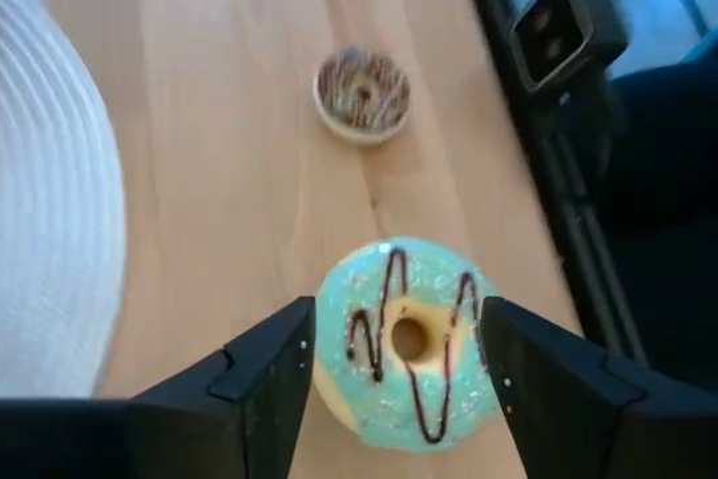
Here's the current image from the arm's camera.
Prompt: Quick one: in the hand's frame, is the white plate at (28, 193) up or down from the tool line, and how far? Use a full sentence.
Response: In the gripper's frame, the white plate at (28, 193)'s up/down displacement from the approach line is 0.7 inches up.

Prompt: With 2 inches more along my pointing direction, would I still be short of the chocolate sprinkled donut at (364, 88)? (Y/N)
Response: Y

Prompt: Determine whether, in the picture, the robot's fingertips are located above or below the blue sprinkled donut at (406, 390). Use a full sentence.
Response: In the picture, the robot's fingertips are above the blue sprinkled donut at (406, 390).

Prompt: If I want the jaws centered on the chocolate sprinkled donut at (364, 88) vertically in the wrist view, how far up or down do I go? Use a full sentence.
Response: The up/down offset of the chocolate sprinkled donut at (364, 88) from the tool axis, in the gripper's own frame, is 2.2 inches up.

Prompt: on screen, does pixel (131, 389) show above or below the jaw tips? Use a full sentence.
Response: In the image, pixel (131, 389) is below the jaw tips.

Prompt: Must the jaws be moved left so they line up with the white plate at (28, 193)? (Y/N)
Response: Y

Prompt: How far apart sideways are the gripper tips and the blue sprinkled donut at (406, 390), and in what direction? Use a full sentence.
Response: Centering the tool tip on the blue sprinkled donut at (406, 390) calls for a sideways translation of 0.2 inches to the right.

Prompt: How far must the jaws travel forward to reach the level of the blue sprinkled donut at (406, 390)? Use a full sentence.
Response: The approach-axis offset between the TCP and the blue sprinkled donut at (406, 390) is 1.0 inches.

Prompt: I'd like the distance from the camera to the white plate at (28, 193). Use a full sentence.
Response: Seen from the camera, the white plate at (28, 193) lies at a depth of 6.5 inches.

